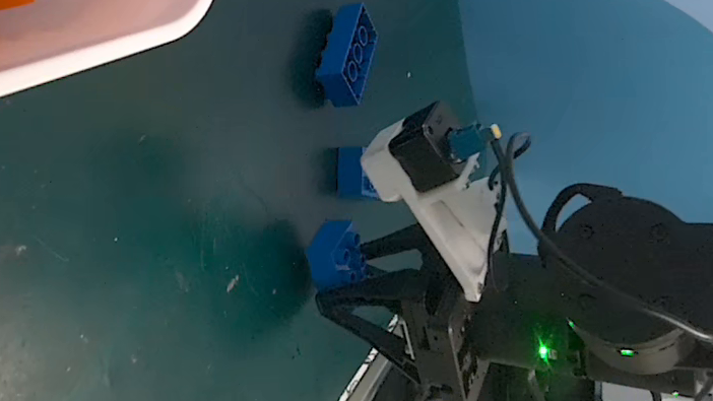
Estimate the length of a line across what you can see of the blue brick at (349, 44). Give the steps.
Real size ≈ 7.1 cm
Opposite edges: (334, 105), (360, 3)
Size in the image = √((360 − 334)² + (105 − 3)²) = 105 px
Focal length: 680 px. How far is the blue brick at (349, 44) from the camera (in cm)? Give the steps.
Distance = focal length × real size / size in the image = 680 × 7.1 / 105 = 46.0 cm
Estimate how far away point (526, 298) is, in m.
0.349
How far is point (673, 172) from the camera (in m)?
0.756
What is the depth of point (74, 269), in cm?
27.7
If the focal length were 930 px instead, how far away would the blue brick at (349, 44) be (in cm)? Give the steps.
Distance = focal length × real size / size in the image = 930 × 7.1 / 105 = 62.9 cm
